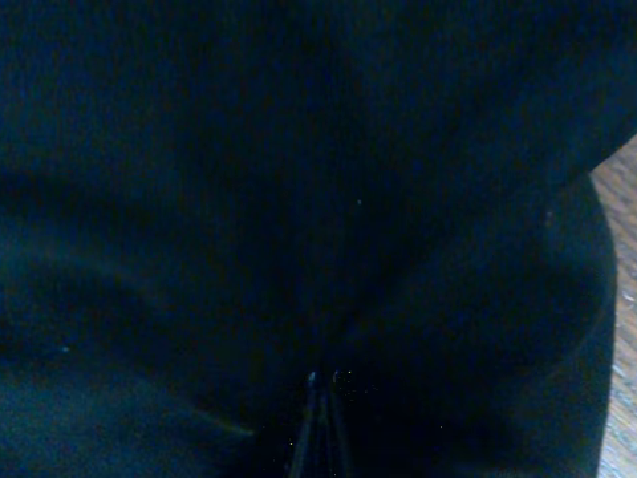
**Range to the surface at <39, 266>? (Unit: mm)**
115 millimetres

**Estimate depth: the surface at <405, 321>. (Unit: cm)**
10.1 centimetres

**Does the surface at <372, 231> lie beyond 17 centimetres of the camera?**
no

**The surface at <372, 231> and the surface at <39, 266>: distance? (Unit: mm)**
89 millimetres

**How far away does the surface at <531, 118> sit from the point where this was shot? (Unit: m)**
0.092 metres

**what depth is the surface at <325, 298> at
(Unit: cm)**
10.4 centimetres

